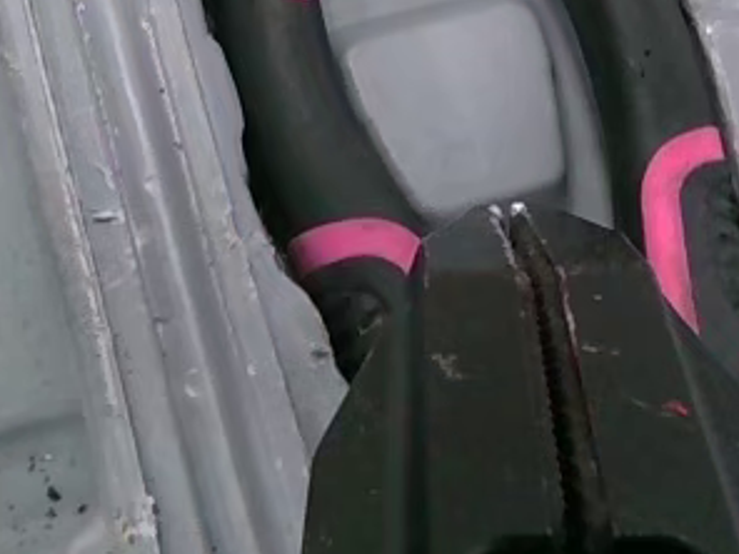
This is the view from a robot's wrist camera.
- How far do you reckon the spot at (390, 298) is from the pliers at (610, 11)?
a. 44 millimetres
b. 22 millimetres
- a
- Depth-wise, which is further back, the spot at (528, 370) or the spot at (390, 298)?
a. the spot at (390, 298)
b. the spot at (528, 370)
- a
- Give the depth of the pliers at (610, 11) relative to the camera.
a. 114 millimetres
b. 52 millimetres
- a
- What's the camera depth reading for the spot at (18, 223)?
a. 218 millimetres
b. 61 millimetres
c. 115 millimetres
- c
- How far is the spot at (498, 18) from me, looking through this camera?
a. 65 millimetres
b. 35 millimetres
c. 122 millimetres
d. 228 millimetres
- c
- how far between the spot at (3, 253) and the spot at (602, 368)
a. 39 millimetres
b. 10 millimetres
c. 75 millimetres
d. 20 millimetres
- c
